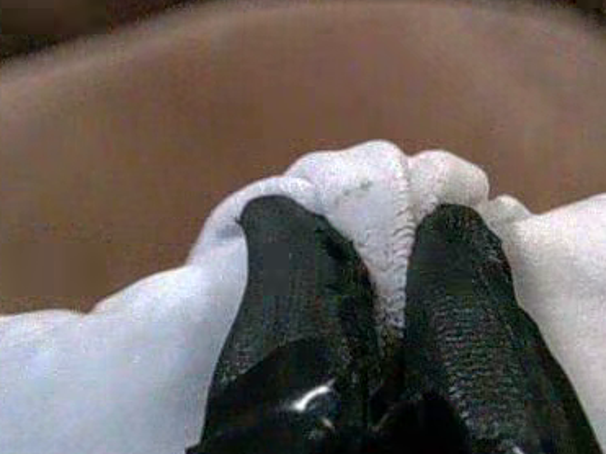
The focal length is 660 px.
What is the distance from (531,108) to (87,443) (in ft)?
1.303

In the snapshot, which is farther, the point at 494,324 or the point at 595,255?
the point at 595,255

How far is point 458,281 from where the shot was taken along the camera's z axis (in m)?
0.072

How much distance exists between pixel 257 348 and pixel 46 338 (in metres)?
0.062

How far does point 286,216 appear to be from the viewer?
89 millimetres

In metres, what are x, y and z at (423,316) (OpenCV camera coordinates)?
(0.013, 0.009, 0.071)

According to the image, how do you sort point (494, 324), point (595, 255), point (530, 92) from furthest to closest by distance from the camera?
point (530, 92) → point (595, 255) → point (494, 324)

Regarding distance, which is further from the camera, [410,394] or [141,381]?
[141,381]

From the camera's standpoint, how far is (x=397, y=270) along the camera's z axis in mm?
81

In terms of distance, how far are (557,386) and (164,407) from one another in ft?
0.209

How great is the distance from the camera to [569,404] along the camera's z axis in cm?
6.2

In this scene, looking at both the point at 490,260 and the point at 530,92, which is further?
the point at 530,92

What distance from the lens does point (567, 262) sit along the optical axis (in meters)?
0.103

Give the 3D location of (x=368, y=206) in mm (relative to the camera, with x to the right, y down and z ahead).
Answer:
(8, -3, 86)

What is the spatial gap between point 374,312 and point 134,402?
49 millimetres

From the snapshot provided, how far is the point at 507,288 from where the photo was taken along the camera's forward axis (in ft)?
0.237

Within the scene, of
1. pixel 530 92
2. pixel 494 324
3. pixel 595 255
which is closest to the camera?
pixel 494 324

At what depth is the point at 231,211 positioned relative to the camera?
105 mm

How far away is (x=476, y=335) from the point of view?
6.6 cm

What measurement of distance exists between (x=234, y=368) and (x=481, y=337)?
0.079ft

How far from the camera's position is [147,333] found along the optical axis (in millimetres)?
106

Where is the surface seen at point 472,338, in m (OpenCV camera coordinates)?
(0.017, 0.011, 0.066)

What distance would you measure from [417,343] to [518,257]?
0.143 feet
